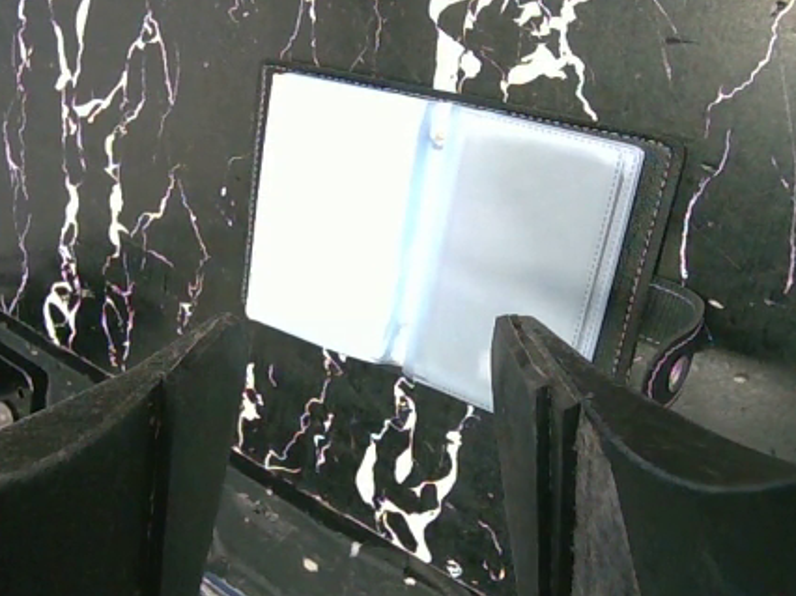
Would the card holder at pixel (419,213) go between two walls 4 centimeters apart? no
